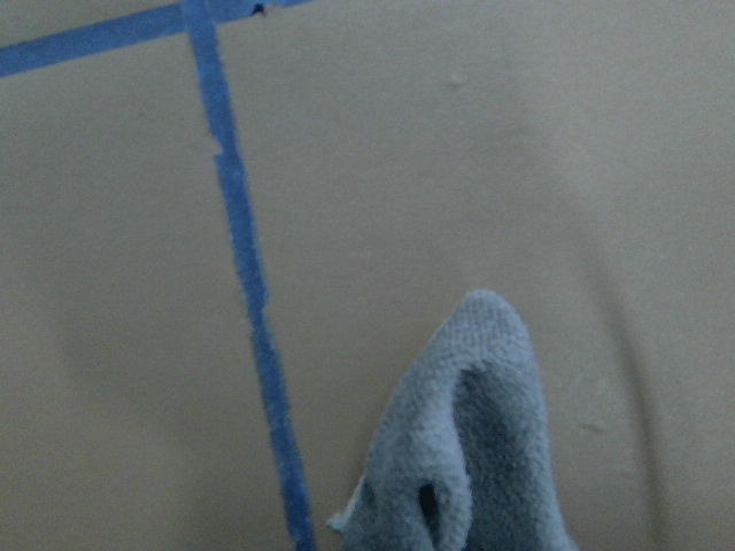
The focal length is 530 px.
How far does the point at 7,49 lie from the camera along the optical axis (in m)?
0.183

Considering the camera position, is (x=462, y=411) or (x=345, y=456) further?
(x=345, y=456)

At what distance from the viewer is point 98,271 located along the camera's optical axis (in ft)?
0.617

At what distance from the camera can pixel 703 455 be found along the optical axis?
0.181 m

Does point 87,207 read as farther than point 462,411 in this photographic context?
Yes

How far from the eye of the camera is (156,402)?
0.626 ft

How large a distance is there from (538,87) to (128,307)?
0.159 m

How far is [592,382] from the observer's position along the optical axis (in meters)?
0.181

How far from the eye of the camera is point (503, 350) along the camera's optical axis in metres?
0.169

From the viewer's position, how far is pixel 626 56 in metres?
0.171

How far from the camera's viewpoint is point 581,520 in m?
0.185

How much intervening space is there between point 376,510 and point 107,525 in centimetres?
10.7

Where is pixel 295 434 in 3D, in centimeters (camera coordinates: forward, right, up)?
(18.9, -2.6, -5.7)

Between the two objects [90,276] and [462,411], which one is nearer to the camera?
[462,411]

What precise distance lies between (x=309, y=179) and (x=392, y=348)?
6.4cm

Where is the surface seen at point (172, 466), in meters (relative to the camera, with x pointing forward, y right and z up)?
(0.193, -0.071, -0.070)

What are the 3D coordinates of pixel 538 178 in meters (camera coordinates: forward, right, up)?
(0.176, 0.056, 0.032)

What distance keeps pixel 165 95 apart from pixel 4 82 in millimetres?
58

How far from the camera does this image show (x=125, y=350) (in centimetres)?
19.0

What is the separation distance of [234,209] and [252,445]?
0.276 ft

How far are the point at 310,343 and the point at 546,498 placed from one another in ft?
0.300
